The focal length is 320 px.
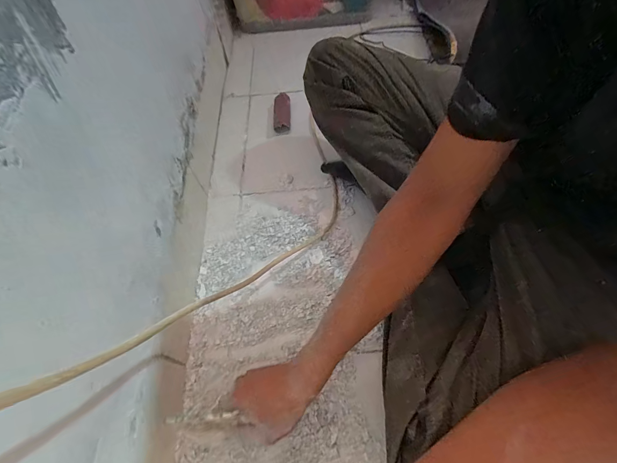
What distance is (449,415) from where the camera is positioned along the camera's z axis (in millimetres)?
296

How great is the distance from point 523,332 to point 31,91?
0.485m

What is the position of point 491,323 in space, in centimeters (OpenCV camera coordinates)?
(19.7, 9.9, 34.0)

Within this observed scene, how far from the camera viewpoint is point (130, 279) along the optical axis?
349 millimetres

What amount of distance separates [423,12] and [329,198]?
26.22 inches

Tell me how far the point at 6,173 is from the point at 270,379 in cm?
29.1

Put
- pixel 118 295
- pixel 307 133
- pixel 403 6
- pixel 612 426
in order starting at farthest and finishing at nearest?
1. pixel 403 6
2. pixel 307 133
3. pixel 118 295
4. pixel 612 426

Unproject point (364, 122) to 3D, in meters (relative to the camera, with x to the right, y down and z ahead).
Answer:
(0.082, -0.159, 0.465)

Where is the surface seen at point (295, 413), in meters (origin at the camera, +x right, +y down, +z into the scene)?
(-0.013, 0.194, 0.343)

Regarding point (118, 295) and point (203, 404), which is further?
point (203, 404)

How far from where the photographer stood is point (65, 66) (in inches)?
11.23

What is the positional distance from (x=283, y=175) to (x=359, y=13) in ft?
1.960

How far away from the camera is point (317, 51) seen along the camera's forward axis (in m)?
0.488

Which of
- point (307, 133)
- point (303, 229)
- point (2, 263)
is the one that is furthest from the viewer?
point (307, 133)

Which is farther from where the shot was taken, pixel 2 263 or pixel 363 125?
pixel 363 125

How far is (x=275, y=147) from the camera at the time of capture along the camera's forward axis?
67.5 centimetres

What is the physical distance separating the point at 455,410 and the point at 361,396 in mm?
151

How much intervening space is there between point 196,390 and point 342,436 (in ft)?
0.667

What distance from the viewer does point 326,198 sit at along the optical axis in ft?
1.963

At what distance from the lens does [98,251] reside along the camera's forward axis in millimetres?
308

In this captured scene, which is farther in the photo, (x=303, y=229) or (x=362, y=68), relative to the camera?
(x=303, y=229)

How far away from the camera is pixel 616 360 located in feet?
0.822

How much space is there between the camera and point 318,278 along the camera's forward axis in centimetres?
51.0
